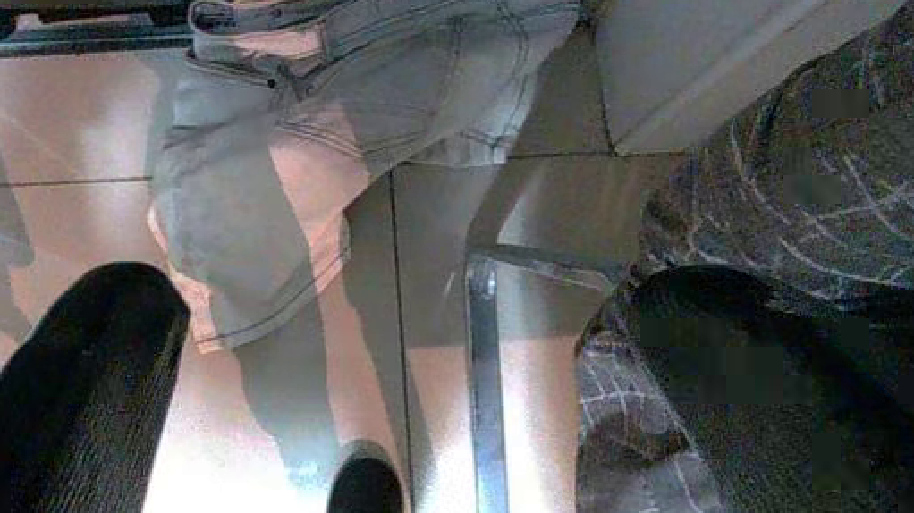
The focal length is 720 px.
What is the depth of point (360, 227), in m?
0.658
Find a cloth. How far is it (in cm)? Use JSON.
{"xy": [396, 81], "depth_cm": 57.2}
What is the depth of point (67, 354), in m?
0.074
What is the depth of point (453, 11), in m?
0.641
